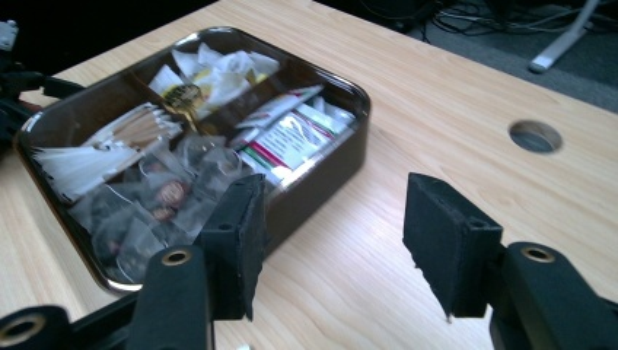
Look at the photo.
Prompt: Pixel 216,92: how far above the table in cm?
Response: 4.7

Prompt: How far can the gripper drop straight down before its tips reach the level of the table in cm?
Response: 15.5

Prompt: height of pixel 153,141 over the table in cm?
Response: 5.5

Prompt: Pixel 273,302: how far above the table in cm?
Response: 0.0

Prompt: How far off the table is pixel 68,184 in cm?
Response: 5.2

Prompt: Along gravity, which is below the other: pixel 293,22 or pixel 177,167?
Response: pixel 293,22

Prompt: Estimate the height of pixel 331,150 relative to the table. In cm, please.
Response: 6.3

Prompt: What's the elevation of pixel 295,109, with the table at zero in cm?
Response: 5.4

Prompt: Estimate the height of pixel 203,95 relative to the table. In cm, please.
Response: 4.9

